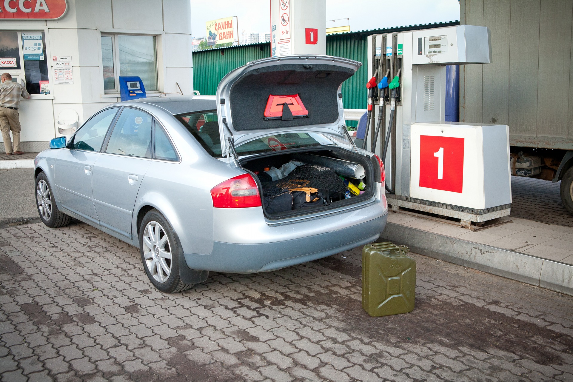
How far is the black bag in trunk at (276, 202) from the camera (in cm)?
430.1
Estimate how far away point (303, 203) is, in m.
4.453
